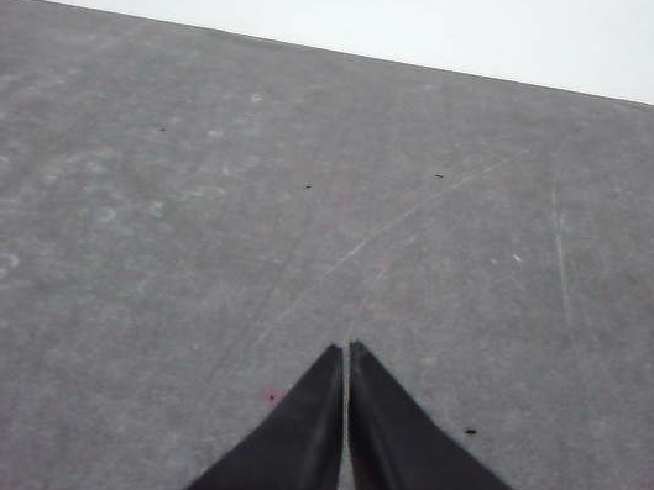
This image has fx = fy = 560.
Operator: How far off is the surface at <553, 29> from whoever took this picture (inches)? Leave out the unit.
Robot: 25.6
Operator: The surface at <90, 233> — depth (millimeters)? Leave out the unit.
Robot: 328
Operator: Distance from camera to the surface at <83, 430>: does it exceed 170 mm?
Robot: yes
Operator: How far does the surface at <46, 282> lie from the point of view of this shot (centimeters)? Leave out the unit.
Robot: 29.2
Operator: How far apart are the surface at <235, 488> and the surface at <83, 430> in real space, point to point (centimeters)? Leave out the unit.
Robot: 18.1
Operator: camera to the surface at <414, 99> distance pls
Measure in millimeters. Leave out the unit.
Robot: 591
